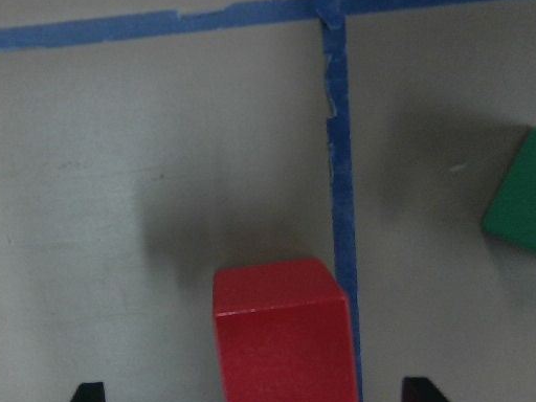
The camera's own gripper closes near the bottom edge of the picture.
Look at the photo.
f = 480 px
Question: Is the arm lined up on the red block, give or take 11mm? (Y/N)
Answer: N

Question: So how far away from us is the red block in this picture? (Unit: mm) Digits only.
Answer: 160

